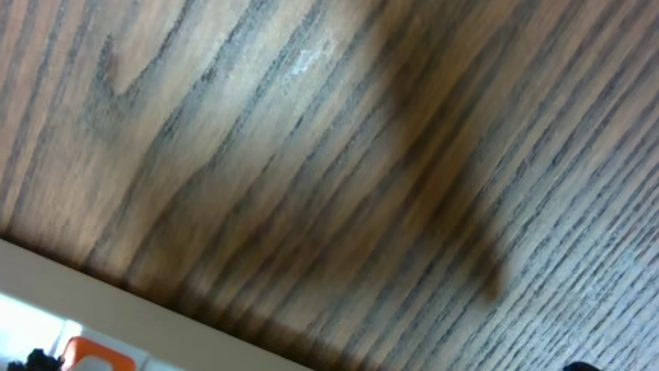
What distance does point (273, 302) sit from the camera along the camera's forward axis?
0.12m

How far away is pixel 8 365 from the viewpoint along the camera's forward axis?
99 millimetres

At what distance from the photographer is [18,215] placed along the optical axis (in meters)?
0.12

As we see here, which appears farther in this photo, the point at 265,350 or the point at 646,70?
the point at 265,350

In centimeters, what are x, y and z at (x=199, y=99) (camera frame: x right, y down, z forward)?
(-2.8, -1.8, 10.6)

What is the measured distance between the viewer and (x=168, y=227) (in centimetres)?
11.5

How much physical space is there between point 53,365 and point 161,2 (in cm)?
7.6

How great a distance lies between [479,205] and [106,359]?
0.09 metres

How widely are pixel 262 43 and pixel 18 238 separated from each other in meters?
0.08

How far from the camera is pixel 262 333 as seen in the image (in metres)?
0.12

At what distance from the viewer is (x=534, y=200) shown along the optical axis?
10.6cm

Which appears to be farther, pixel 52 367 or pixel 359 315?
pixel 359 315

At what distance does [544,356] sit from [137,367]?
94 millimetres

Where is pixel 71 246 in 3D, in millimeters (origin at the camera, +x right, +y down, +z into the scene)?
(-63, 15, 118)

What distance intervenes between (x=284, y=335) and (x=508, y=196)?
0.205ft

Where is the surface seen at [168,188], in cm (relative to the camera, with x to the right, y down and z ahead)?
(-3.7, 0.1, 11.2)

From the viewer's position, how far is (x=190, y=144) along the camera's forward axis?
0.356ft

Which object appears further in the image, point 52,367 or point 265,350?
point 265,350

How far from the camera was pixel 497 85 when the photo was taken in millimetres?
100

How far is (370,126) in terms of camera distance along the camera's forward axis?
104 mm

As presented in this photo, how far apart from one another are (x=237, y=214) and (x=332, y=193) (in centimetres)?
2.3
